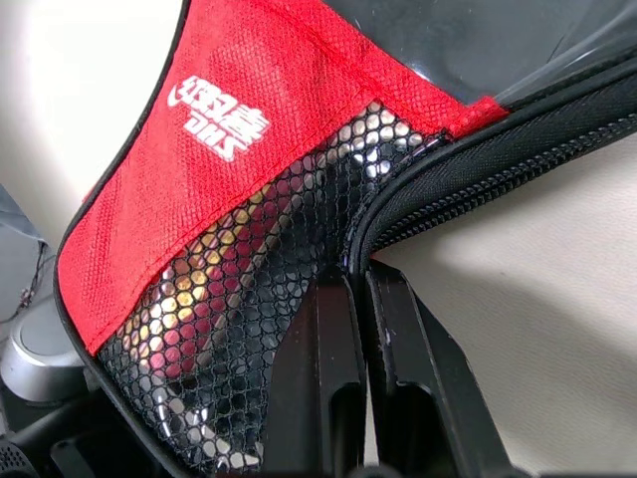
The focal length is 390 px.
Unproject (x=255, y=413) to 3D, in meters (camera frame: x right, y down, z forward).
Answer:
(-0.015, 0.044, 0.099)

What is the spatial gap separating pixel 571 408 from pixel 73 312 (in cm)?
14.9

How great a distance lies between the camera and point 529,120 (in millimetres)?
80

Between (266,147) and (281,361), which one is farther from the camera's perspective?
(266,147)

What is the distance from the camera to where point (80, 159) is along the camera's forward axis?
19.6 centimetres

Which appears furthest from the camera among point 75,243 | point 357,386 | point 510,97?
point 75,243

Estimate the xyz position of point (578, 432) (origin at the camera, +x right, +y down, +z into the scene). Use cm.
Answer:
(6.7, 4.9, 9.8)

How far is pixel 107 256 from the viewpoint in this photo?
0.125m

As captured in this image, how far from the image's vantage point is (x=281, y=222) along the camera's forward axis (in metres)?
0.102

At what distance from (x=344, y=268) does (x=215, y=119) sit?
0.055 metres

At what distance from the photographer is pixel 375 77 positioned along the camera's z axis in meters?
0.098

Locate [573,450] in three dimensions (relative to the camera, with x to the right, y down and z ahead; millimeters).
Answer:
(66, 54, 98)

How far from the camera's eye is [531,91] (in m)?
0.082

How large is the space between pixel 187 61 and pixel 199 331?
3.13 inches

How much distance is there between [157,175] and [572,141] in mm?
105

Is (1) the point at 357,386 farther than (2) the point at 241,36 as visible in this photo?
No

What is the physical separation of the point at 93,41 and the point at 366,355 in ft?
0.694

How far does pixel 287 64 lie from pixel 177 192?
4.6cm

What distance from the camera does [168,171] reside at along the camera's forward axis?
0.112 m

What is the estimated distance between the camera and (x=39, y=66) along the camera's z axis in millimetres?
214

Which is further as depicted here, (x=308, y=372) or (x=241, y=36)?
(x=241, y=36)

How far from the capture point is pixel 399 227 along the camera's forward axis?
0.092 meters

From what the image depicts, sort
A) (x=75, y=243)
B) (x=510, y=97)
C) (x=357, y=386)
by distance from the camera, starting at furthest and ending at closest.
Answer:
1. (x=75, y=243)
2. (x=510, y=97)
3. (x=357, y=386)
